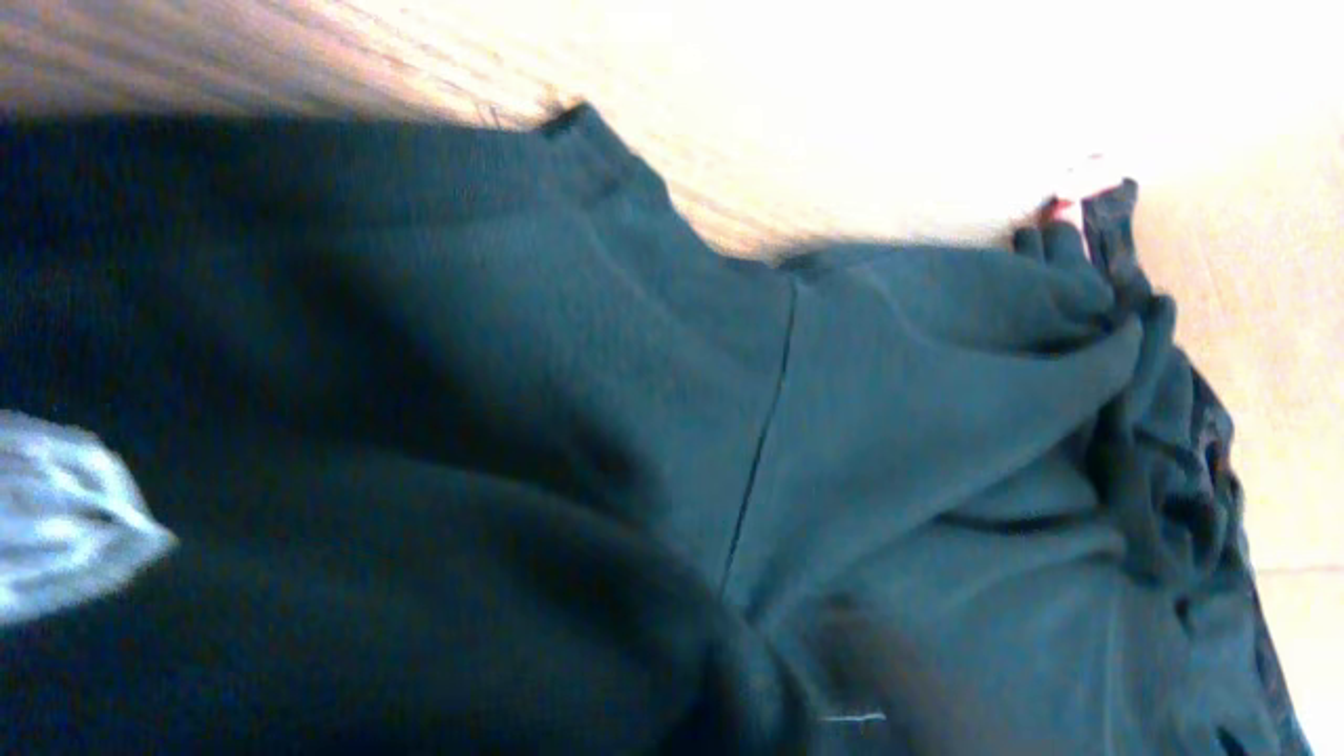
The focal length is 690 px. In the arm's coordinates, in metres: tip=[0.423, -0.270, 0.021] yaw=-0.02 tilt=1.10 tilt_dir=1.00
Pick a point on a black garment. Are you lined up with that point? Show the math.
Black garment: pixel (610, 492)
Spot straight below the gripper: (591, 624)
Error right in the image ≈ 0.007 m
Error up in the image ≈ 0.022 m
Image right, in the arm's axes = (cos(yaw), sin(yaw)) = (cos(-0.02), sin(-0.02)) = (1.000, -0.020)
Image up, in the arm's axes = (-sin(yaw), cos(yaw)) = (0.020, 1.000)
Move = error right · image right + error up · image up = 0.007 · (1.000, -0.020) + 0.022 · (0.020, 1.000) = (0.007, 0.022) m
Target = tip + move = (0.423, -0.270) + (0.007, 0.022) = (0.430, -0.248) m
Length of the move = √(0.007² + 0.022²) = 0.023 m
Lined up (within 0.02 m)? 0.023 ≥ 0.02, so no
